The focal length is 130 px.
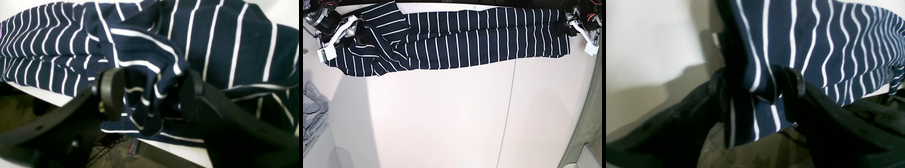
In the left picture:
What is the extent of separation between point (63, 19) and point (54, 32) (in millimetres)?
27

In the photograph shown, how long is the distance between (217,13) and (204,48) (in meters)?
0.04

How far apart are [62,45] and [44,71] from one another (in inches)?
2.58

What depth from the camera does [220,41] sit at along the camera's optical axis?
129 millimetres

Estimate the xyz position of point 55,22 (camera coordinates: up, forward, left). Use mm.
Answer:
(107, 220, 163)

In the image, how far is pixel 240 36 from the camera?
12.6 cm

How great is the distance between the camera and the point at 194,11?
0.14m

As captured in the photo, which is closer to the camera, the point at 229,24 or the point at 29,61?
the point at 229,24

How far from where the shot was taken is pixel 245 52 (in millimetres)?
124

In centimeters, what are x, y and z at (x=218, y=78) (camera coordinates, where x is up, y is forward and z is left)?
(0.6, 12.0, -6.5)

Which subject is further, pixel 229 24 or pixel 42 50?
pixel 42 50

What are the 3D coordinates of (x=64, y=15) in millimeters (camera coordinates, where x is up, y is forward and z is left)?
(115, 212, 143)

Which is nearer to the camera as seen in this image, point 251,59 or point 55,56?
point 251,59

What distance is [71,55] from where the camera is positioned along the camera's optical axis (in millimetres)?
199

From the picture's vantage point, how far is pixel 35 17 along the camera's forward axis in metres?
0.23

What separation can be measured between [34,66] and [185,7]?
0.28 m

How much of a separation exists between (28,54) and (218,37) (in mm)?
312

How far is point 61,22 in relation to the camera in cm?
21.7

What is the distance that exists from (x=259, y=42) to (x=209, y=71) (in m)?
0.06

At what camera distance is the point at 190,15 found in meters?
0.14

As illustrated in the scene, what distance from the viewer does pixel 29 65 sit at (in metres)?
0.24
